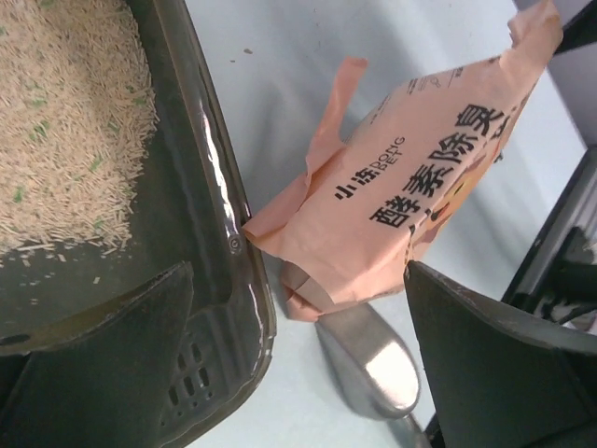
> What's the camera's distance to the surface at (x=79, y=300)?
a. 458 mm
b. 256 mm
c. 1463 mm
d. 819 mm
b
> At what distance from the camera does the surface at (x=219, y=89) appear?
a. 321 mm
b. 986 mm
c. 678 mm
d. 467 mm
a
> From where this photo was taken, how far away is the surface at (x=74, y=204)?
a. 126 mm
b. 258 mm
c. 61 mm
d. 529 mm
b
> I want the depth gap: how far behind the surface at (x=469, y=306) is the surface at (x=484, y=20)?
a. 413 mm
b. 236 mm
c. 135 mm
a
